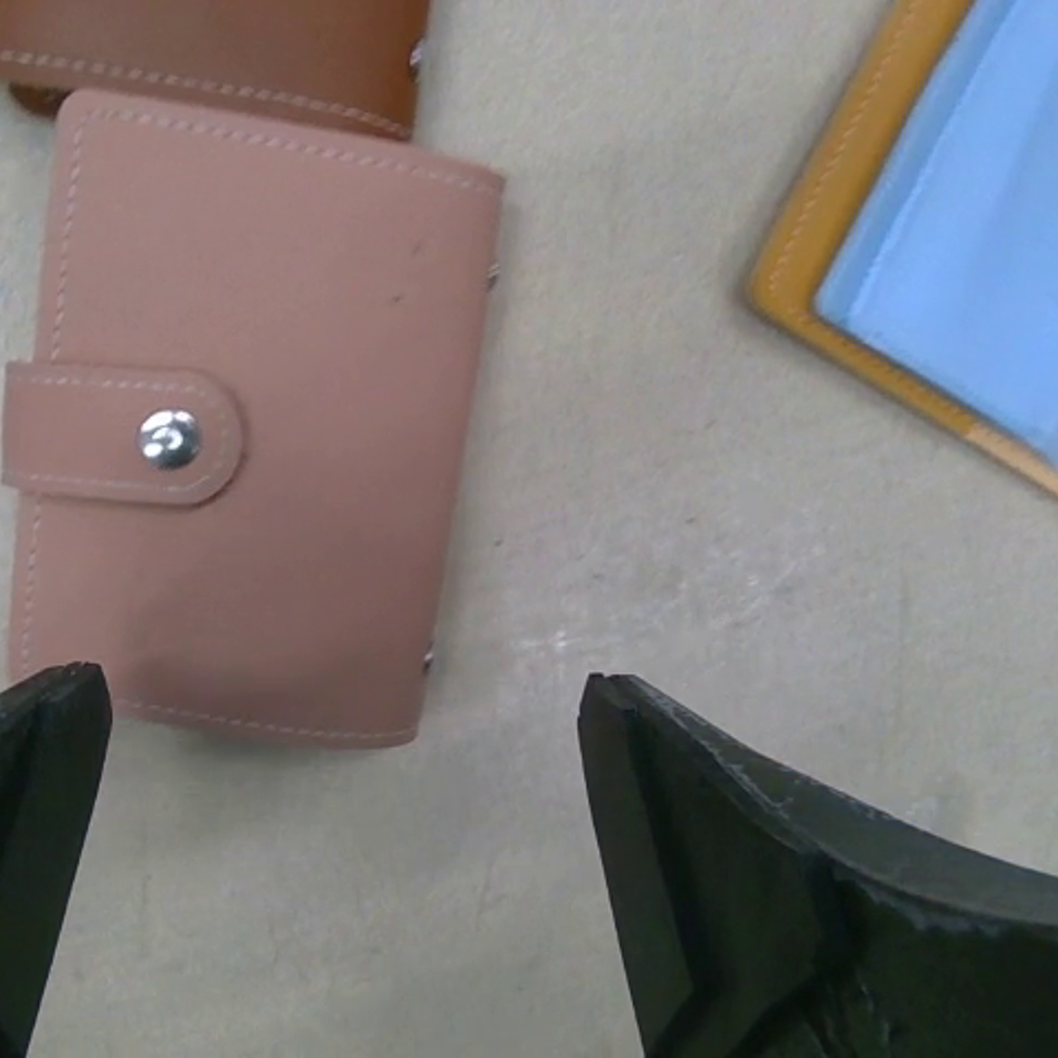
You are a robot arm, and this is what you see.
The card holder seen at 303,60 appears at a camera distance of 156mm.
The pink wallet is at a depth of 160mm.
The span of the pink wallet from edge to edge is 79mm.
